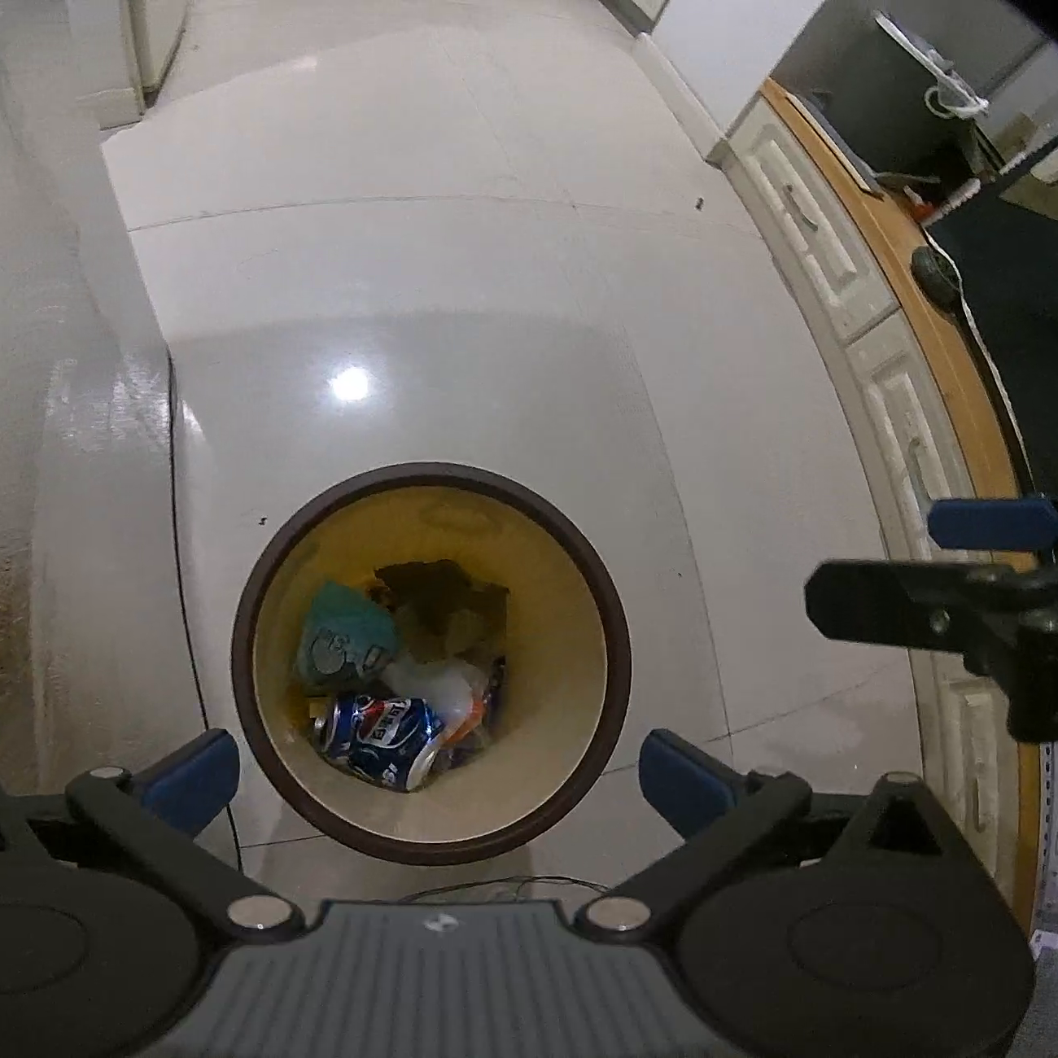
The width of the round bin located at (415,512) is 24.7 centimeters.
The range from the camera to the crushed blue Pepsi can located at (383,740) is 50.7 centimeters.
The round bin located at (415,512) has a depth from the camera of 42.0 centimeters.
